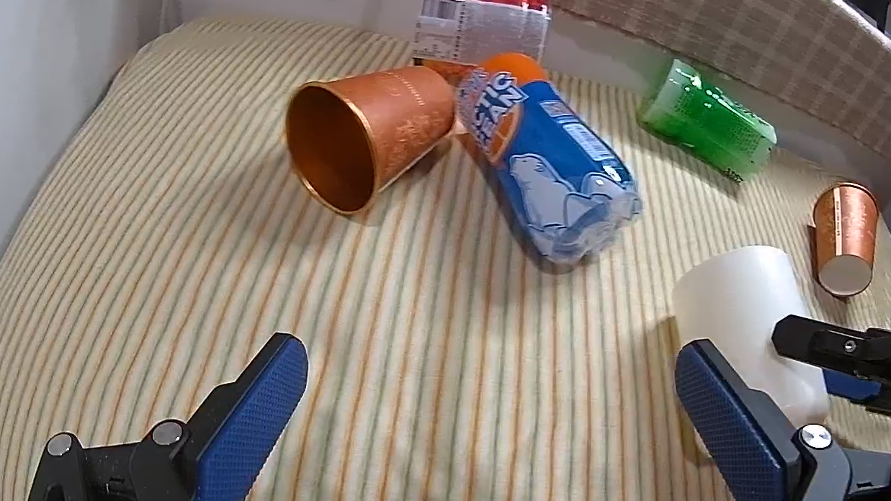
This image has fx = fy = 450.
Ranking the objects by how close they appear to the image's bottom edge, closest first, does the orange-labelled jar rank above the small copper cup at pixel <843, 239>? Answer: no
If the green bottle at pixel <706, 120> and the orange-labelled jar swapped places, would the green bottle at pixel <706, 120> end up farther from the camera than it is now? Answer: no
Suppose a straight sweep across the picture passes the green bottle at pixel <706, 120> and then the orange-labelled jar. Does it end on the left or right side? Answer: left
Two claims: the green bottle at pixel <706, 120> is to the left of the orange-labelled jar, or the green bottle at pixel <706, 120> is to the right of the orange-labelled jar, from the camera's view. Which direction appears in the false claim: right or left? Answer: left
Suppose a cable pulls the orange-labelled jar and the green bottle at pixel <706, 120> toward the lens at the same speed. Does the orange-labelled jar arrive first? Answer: yes
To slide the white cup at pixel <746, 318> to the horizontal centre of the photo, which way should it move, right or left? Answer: left
